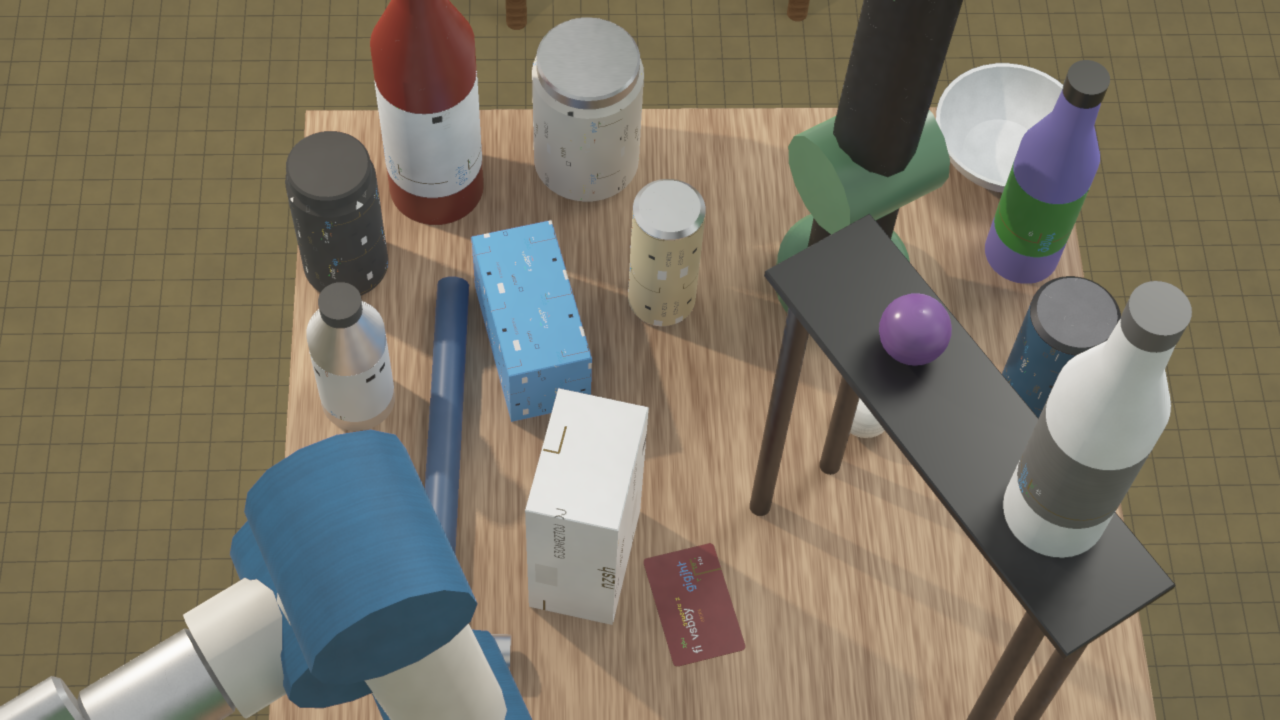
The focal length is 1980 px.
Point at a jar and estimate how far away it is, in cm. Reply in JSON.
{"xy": [336, 211], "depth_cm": 144.1}
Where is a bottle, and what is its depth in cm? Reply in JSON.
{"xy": [1049, 181], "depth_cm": 145.7}
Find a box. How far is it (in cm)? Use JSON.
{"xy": [585, 505], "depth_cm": 128.8}
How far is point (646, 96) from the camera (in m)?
2.614
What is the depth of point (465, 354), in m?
1.514
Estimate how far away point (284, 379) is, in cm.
239.2
